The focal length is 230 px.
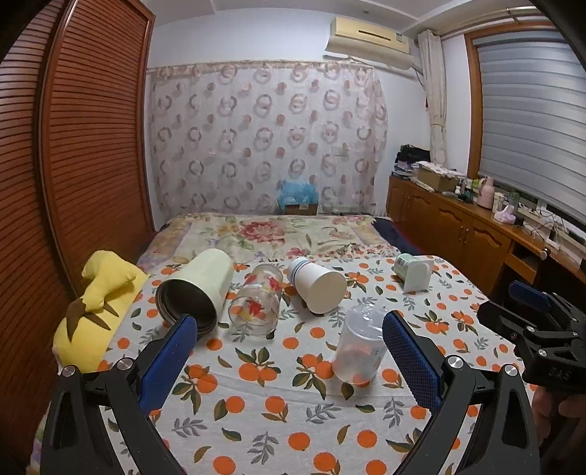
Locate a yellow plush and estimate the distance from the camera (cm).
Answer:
(97, 302), 37.7 cm

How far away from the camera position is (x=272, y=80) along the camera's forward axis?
1767 mm

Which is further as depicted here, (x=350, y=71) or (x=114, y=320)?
(x=350, y=71)

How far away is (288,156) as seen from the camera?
208.9cm

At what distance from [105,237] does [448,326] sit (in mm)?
1153

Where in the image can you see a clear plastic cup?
[359,345]

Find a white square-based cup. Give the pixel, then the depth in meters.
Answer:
(412, 270), 0.374 meters

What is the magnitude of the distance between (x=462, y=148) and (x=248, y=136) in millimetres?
1995

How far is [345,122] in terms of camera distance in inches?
78.06

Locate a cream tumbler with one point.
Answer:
(196,291)

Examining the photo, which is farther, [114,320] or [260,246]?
[260,246]

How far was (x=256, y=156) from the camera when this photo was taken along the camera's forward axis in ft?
6.705

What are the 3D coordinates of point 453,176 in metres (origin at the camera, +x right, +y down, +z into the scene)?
(1.327, -0.523, 1.530)

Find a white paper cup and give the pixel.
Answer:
[318, 287]

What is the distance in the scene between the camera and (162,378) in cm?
6.5

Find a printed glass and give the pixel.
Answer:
(256, 300)

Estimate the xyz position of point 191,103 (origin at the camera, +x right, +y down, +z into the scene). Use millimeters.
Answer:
(-931, -1262, 1737)

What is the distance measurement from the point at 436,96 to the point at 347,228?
1.689 metres

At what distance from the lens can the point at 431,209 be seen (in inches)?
64.21

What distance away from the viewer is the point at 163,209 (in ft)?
6.847

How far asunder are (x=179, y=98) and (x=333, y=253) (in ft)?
6.457

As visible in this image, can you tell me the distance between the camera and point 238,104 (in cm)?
182.4

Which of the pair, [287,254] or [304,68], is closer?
[287,254]
